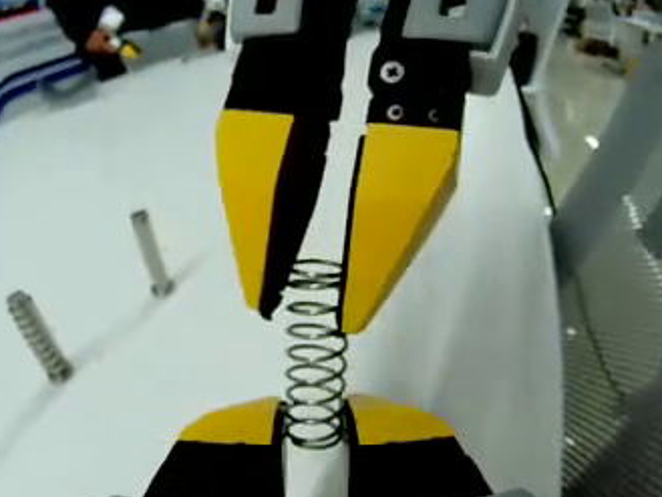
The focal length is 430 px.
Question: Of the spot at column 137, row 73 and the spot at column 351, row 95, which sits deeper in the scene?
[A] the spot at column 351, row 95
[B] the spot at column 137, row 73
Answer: B

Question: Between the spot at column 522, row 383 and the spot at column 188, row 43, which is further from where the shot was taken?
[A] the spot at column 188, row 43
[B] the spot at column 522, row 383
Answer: A

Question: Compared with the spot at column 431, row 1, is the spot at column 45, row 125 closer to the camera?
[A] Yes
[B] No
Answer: B

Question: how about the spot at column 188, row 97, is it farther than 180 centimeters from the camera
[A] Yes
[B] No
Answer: B

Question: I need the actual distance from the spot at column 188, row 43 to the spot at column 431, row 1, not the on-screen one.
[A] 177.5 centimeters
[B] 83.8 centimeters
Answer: A

